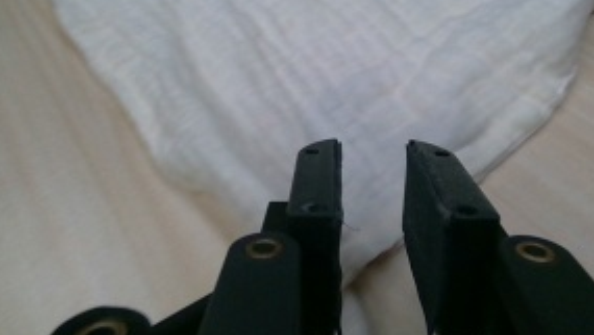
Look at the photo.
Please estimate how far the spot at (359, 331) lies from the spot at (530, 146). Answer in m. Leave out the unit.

0.09

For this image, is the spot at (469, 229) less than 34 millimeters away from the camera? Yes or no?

No.

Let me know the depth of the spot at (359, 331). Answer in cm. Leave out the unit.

13

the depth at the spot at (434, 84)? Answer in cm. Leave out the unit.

17

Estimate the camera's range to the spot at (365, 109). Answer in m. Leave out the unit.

0.17

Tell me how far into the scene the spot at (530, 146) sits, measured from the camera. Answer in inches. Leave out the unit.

6

